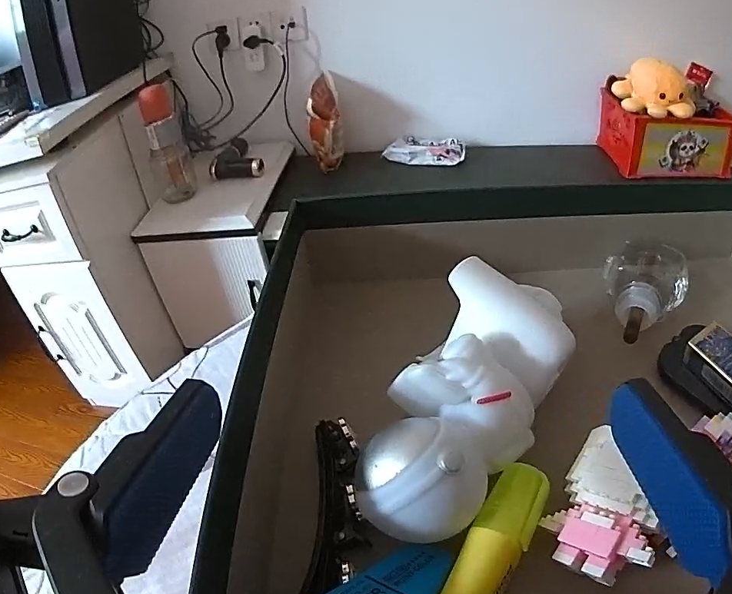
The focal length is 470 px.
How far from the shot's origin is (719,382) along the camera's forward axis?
15.4 cm

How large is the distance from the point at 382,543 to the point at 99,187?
2.927ft

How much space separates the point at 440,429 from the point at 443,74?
1061 mm

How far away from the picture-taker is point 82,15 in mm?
700

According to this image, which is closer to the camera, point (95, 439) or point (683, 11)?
point (95, 439)

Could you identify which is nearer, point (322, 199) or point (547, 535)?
point (547, 535)

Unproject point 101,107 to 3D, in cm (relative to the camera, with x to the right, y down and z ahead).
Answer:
(-53.7, -35.7, 78.4)

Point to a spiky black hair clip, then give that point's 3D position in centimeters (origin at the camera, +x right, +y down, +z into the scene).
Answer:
[335,502], at (-1.2, 7.4, 15.9)

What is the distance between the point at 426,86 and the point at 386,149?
0.18m

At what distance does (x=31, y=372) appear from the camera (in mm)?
1212

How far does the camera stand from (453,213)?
235 millimetres

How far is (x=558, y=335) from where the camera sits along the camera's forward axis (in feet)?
0.53

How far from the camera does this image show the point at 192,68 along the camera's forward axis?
1035 mm

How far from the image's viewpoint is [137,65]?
93.2cm

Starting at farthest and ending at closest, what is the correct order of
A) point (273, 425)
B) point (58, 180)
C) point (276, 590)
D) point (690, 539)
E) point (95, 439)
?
1. point (58, 180)
2. point (95, 439)
3. point (273, 425)
4. point (276, 590)
5. point (690, 539)

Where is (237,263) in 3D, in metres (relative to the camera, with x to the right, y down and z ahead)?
(-0.265, -0.064, 0.947)

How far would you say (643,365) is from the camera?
0.19m

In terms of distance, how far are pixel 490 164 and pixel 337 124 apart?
1.215 ft
